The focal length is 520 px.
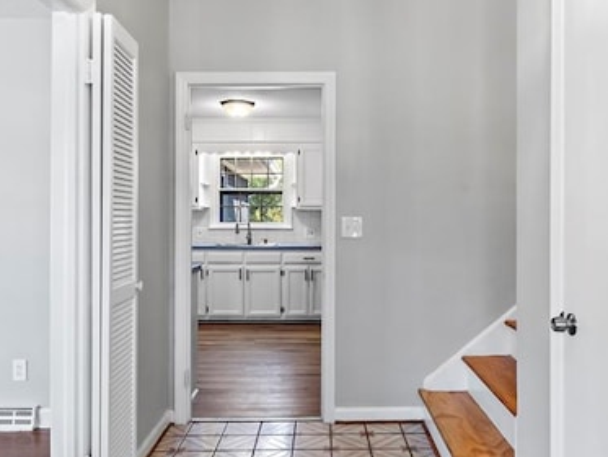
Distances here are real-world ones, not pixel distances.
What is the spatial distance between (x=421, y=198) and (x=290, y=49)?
45.7 inches

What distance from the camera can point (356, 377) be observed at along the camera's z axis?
3074mm

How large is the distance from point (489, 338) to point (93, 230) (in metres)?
2.28

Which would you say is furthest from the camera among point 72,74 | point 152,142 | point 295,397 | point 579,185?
point 295,397

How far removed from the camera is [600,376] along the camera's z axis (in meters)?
1.42

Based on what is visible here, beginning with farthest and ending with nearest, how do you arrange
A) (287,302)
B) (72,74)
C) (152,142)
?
(287,302) > (152,142) > (72,74)

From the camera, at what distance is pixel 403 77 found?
306cm

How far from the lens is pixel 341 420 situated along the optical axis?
3.05 metres

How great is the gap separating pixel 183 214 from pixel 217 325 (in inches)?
119

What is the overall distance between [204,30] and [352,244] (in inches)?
60.1

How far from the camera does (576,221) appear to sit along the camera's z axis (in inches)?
61.6

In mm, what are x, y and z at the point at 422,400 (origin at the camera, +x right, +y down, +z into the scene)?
(659, 953, 2896)

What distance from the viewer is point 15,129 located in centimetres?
312

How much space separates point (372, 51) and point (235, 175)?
150 inches

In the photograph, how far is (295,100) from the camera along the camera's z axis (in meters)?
5.62

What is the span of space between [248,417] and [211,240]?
3.76m

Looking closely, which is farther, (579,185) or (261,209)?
(261,209)

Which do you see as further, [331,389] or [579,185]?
[331,389]

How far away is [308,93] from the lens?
5356mm

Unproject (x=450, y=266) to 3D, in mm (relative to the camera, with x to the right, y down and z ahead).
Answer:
(862, 225, 3073)

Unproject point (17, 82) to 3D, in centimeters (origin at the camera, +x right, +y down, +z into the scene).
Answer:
(-170, -86, 311)

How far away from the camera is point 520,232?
6.74ft

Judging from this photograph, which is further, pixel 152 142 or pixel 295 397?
pixel 295 397
